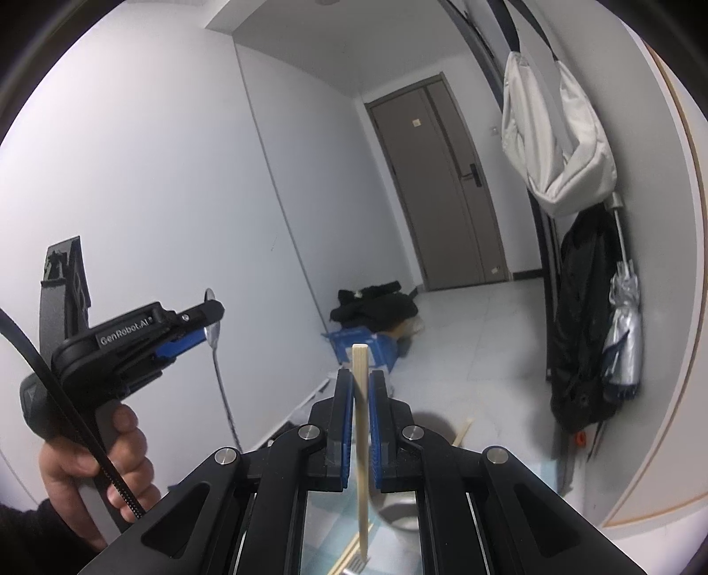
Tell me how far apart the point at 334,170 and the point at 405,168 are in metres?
0.864

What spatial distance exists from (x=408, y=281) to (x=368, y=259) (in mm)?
688

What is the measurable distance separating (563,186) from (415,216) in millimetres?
2310

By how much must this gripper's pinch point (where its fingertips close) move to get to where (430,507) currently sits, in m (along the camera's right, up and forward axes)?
(0.015, -0.010, -0.079)

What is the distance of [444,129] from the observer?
1.967 meters

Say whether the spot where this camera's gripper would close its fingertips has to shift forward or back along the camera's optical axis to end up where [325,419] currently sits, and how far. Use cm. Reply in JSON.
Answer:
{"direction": "back", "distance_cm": 3.8}

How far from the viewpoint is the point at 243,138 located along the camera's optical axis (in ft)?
3.740

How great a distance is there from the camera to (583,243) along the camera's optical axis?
1.107 ft

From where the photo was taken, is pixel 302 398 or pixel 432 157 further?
pixel 432 157

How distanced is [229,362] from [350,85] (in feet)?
8.772

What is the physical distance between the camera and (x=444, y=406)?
43.21 inches

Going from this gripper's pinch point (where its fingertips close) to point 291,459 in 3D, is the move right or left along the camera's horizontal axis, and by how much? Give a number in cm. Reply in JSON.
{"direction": "left", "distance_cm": 2.1}

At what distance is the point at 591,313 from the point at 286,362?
123.1 cm

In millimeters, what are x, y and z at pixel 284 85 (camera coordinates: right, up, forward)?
(-547, 1569, 1396)

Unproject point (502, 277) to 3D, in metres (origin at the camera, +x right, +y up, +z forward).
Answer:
(1.300, 0.275, 2.283)

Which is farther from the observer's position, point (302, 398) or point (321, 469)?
point (302, 398)

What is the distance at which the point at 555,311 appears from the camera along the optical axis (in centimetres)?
84.9

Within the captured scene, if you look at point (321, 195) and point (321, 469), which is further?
point (321, 195)

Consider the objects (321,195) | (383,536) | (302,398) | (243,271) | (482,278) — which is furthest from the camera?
(482,278)

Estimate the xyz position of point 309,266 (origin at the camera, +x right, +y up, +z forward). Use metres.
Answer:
(-0.291, 0.230, 1.493)

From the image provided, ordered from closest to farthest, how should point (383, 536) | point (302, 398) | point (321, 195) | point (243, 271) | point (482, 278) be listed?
point (383, 536) → point (243, 271) → point (302, 398) → point (321, 195) → point (482, 278)

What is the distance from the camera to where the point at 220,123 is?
1.017 meters

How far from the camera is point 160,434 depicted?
715mm

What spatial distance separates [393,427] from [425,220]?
259.3cm

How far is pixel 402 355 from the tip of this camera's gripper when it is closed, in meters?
1.571

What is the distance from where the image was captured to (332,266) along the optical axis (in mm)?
1659

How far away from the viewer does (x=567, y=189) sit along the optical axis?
0.944 feet
